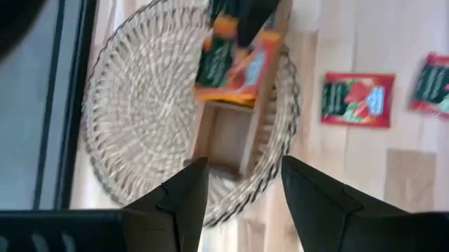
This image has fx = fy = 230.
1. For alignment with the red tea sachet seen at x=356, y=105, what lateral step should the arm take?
Roughly 14.7 cm right.
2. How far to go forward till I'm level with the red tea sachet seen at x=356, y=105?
17.0 cm more.
